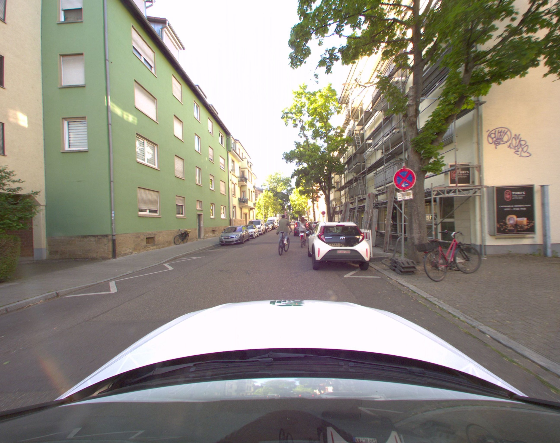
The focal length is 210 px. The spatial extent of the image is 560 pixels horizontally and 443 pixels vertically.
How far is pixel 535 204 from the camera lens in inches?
278

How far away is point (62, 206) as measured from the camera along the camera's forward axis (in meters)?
9.78

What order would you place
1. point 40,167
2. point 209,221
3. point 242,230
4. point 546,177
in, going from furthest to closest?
point 209,221 → point 242,230 → point 40,167 → point 546,177

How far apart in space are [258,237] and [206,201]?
634 cm

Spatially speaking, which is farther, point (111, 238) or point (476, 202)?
point (111, 238)

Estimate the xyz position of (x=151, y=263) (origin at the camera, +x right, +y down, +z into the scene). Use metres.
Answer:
(-5.85, 1.88, 9.26)

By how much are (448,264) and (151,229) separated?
14.1 meters

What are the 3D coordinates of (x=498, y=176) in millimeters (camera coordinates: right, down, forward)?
(7304, -1479, 7116)

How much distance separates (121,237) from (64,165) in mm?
4032

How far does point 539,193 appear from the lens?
691 cm

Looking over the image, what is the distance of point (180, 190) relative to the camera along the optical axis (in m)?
16.0

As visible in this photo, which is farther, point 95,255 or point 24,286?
point 95,255

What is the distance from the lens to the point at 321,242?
21.0 feet

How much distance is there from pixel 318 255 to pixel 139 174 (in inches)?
441

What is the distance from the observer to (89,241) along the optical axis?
969 centimetres

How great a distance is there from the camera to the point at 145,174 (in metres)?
12.2

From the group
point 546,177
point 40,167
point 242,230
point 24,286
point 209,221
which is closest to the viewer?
point 24,286

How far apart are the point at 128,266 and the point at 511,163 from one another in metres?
14.6

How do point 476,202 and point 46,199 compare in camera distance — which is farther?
point 46,199

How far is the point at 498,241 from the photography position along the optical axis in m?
7.10

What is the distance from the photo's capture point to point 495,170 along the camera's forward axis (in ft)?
23.4

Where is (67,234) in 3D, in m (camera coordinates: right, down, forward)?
(-10.07, 0.65, 9.74)

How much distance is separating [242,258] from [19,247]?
682 cm
